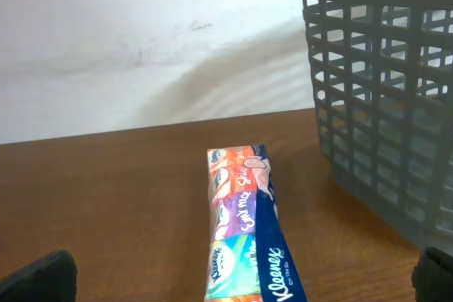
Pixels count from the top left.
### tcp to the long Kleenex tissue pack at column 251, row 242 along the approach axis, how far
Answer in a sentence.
In the pointing direction, the distance still to close between the jaws and the long Kleenex tissue pack at column 251, row 242 is 13.1 cm.

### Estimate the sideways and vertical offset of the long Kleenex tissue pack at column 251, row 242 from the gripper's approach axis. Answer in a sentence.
To center the long Kleenex tissue pack at column 251, row 242 on the tool axis, the gripper moves 0.4 cm to the left and 10.6 cm down.

